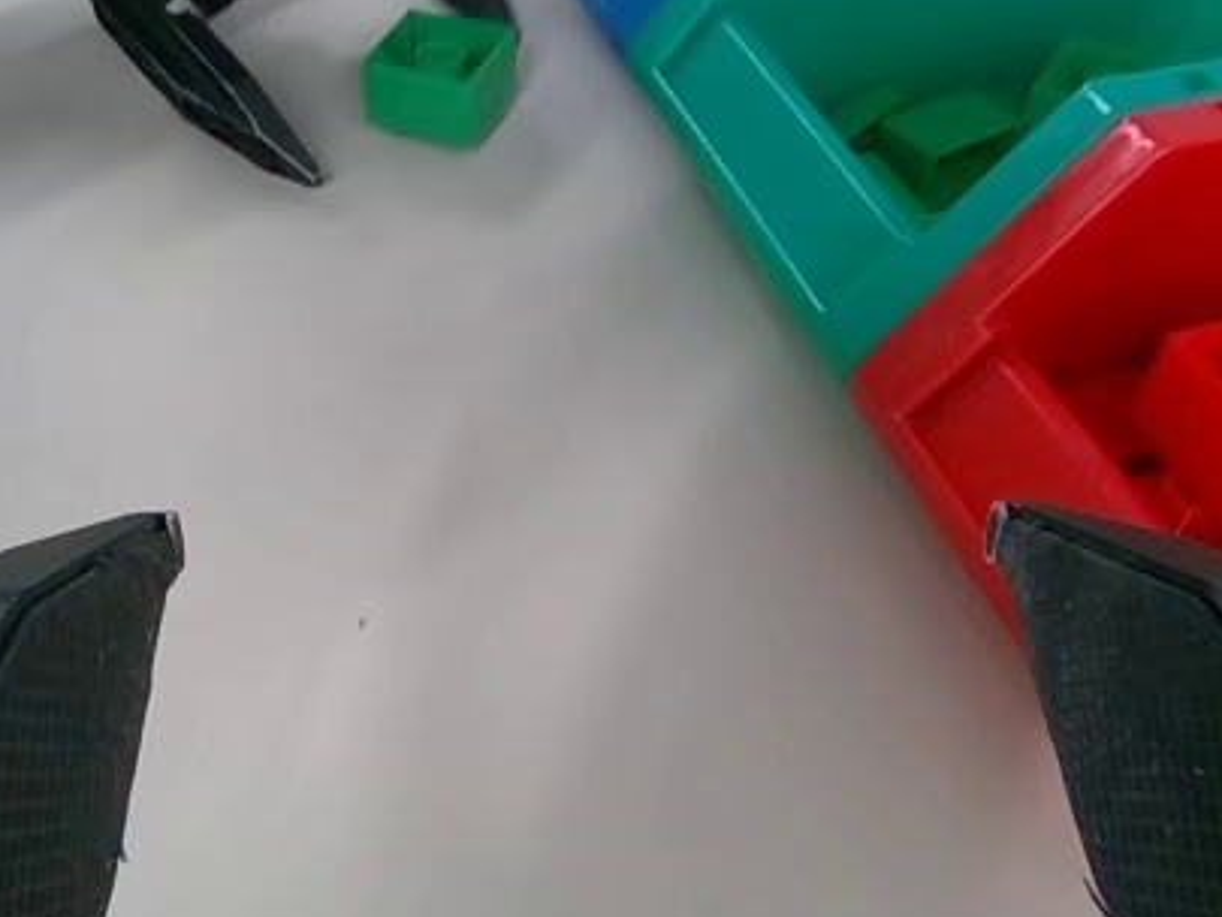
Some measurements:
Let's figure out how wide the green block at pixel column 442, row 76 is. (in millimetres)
40
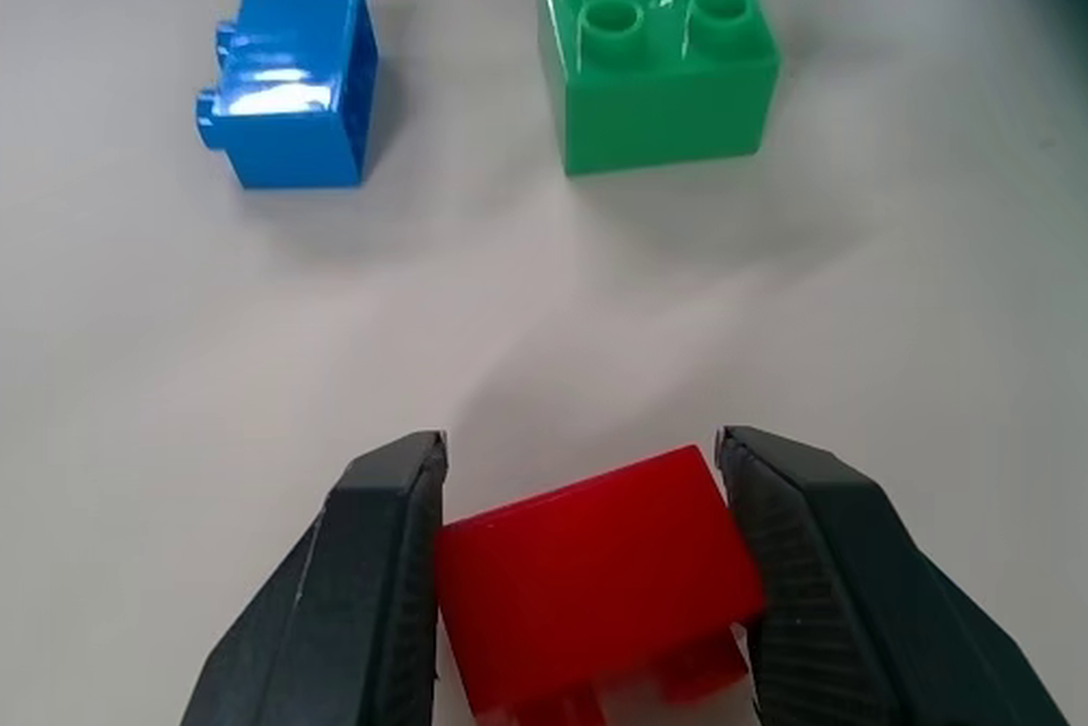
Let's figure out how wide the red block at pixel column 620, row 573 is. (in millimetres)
19
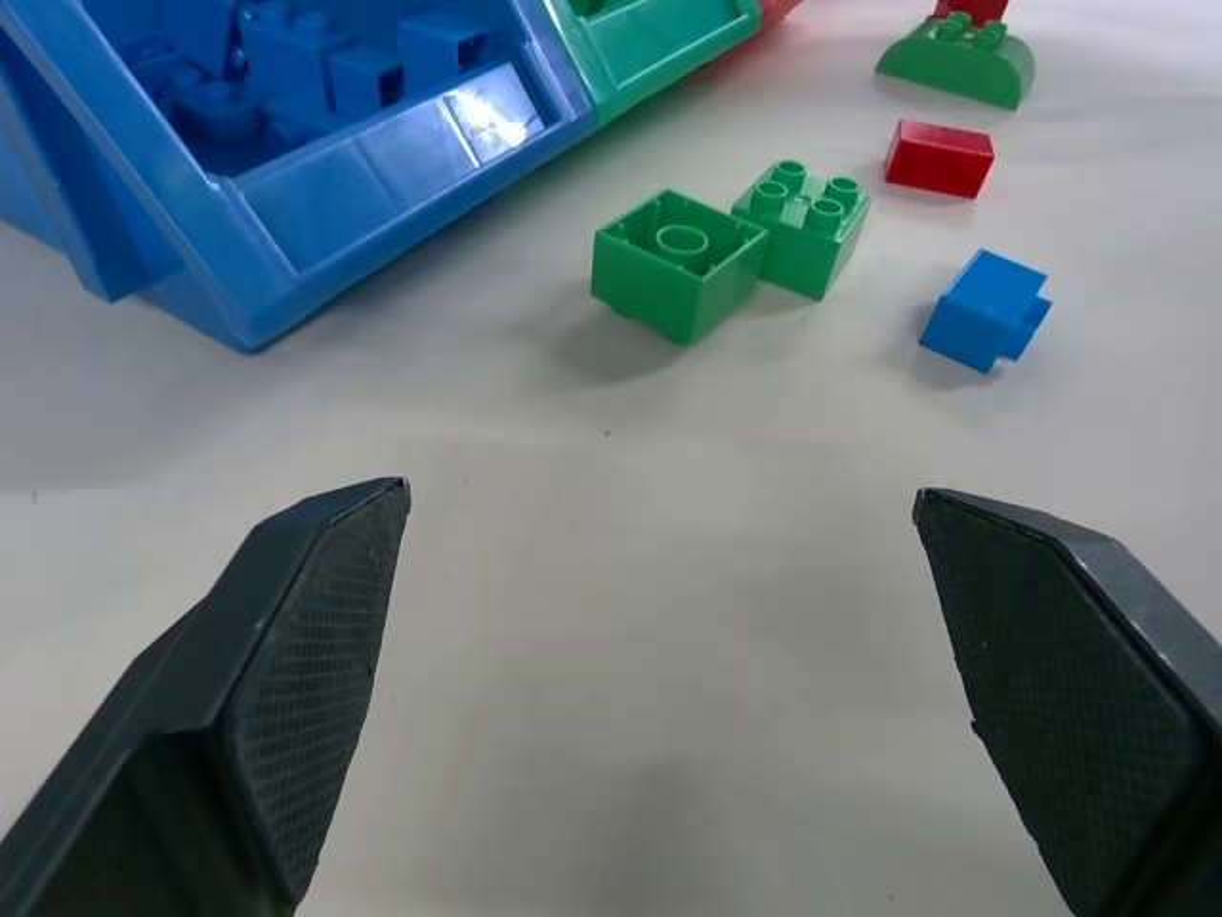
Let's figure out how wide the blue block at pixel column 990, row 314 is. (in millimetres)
23
